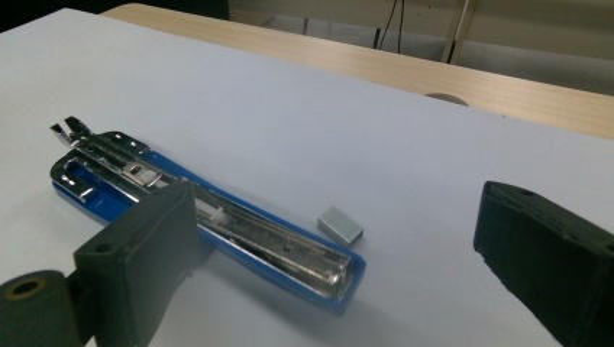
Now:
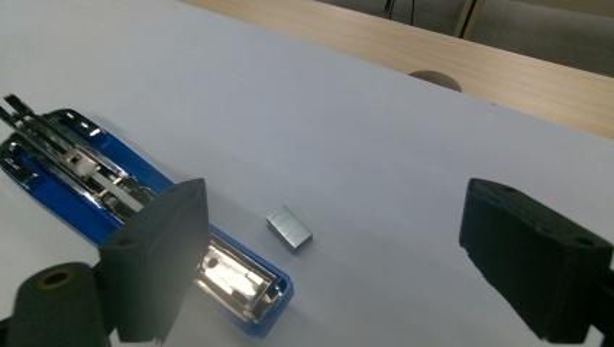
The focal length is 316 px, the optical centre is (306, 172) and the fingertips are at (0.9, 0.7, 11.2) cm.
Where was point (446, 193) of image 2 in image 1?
[472, 192]
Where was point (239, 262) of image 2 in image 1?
[313, 247]
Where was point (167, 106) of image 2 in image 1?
[206, 126]
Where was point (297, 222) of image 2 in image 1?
[347, 220]
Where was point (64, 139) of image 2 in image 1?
[120, 154]
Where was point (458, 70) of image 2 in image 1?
[460, 91]
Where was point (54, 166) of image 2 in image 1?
[112, 178]
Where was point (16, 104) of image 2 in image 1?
[74, 125]
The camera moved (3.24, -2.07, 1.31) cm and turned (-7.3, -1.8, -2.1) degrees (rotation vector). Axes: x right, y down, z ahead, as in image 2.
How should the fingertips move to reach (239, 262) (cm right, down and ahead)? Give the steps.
In image 1: (313, 247)
Lens distortion: small
Corrected for the turn = (313, 247) rotated by (7.3, 1.8, 2.1) degrees = (321, 206)
Shift in x = 321 - 239 = 82 px
Pixels from centre = 321 - 306 = 15 px
Depth = (focal length · move right - pixels from centre · move ahead) / shift = (316 · 3.24 - 15 · 1.31) / 82 = (1023.84 - 19.65) / 82 = 1004.19 / 82 = 12.2 cm
Right of the camera = (x - centre x) · depth / focal length = (239 - 306) · 12.2 / 316 = -2.6 cm
Down from the camera = (y - centre y) · depth / focal length = (262 - 172) · 12.2 / 316 = 3.5 cm
From the fingertips = (right, down, depth) - fingertips = (-2.6, 3.5, 12.2) - (0.9, 0.7, 11.2) = (-3.5, 2.8, 1.0) cm
Between the fingers? no
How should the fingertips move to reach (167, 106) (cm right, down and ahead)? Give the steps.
In image 1: (206, 126)
Lens distortion: small
Corrected for the turn = (206, 126) rotated by (7.3, 1.8, 2.1) degrees = (217, 81)
Shift in x = 217 - 167 = 50 px
Pixels from centre = 217 - 306 = -89 px
Depth = (focal length · move right - pixels from centre · move ahead) / shift = (316 · 3.24 - (-89) · 1.31) / 50 = (1023.84 - (-116.59)) / 50 = 1140.43 / 50 = 22.8 cm
Right of the camera ≈ -10.1 cm
Down from the camera ≈ -4.9 cm
From the fingertips = (right, down, depth) - fingertips = (-10.1, -4.9, 22.8) - (0.9, 0.7, 11.2) = (-11.0, -5.6, 11.6) cm
Between the fingers? no
